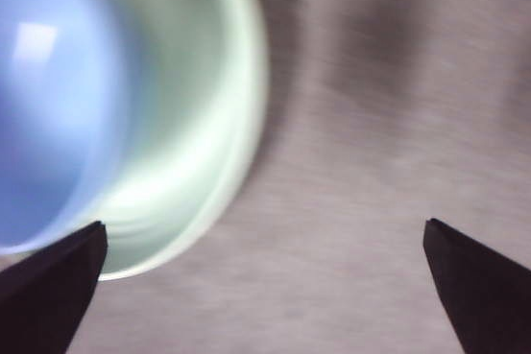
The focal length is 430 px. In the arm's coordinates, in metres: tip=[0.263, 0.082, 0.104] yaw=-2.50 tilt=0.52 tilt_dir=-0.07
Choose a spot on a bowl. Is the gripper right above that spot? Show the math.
Bowl: pixel (28, 84)
Where the gripper would land: (336, 190)
Gap right in the image ≈ -0.167 m
Gap up in the image ≈ 0.049 m
Image right, in the arm's axes = (cos(yaw), sin(yaw)) = (cos(-2.50), sin(-2.50)) = (-0.801, -0.598)
Image up, in the arm's axes = (-sin(yaw), cos(yaw)) = (0.598, -0.801)
Move = gap right × image right + gap up × image up = -0.167 × (-0.801, -0.598) + 0.049 × (0.598, -0.801) = (0.163, 0.061) m
New position = tip + move = (0.263, 0.082) + (0.163, 0.061) = (0.426, 0.143) m
Distance to move = √(0.163² + 0.061²) = 0.174 m
Lined up (within 0.02 m)? 0.174 ≥ 0.02, so no
